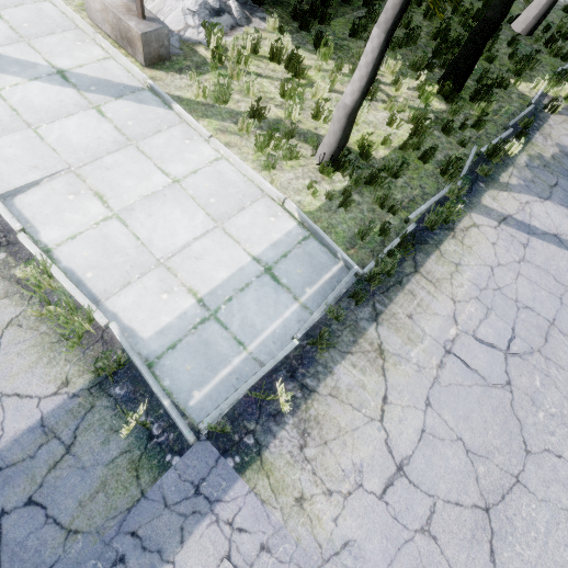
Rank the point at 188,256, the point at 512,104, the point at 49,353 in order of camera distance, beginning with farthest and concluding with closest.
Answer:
the point at 512,104, the point at 188,256, the point at 49,353

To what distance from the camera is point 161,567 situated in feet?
10.8

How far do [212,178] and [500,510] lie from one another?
5829mm

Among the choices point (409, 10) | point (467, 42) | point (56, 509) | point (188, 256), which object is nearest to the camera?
point (56, 509)

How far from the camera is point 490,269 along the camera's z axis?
591 cm

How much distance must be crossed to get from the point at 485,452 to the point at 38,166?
707 centimetres

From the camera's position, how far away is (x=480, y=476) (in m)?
4.30

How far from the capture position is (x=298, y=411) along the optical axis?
13.7ft

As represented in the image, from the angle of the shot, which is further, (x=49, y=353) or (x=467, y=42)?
(x=467, y=42)

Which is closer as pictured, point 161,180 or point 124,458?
point 124,458

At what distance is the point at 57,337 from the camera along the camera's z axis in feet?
13.1

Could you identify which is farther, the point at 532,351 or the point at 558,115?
the point at 558,115

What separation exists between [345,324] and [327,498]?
2060 millimetres

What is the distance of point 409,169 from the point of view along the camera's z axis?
6.66 m

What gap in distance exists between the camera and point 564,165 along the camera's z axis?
791cm

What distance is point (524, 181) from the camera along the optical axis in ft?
23.9

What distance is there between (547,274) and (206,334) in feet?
19.4

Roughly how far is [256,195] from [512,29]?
38.1 ft

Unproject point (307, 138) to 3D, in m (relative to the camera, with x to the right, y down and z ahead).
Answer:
(0.44, -2.70, 6.43)

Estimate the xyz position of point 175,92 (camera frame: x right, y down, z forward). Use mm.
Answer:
(-1952, -3461, 6243)

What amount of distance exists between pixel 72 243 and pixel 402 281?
4.66 m

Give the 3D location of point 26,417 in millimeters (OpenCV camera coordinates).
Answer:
(-2597, 1340, 3591)

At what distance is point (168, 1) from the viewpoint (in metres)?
6.96
